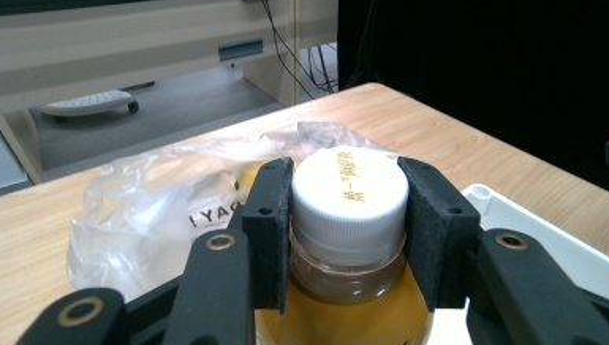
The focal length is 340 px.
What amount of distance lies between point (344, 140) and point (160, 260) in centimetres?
21.0

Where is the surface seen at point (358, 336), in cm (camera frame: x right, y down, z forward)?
(1.2, 3.7, 7.8)

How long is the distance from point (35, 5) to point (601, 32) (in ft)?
4.930

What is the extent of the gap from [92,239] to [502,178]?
0.460 m

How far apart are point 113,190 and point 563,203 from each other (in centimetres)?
49.0

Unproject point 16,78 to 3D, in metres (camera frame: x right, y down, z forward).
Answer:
(-0.938, -0.307, 1.118)

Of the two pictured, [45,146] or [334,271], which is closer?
[334,271]

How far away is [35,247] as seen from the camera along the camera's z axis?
350 millimetres

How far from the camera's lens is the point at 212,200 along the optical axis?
358mm

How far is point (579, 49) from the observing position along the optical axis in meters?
1.031

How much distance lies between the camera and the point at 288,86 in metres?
1.781

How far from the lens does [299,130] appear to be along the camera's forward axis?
0.369 metres

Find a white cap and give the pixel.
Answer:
[350,190]

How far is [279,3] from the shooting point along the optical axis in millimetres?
1492

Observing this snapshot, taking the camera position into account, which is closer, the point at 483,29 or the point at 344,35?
the point at 483,29

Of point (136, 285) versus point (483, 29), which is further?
point (483, 29)

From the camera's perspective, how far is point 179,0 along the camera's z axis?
1.265 meters

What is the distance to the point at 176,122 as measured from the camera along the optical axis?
172.3cm
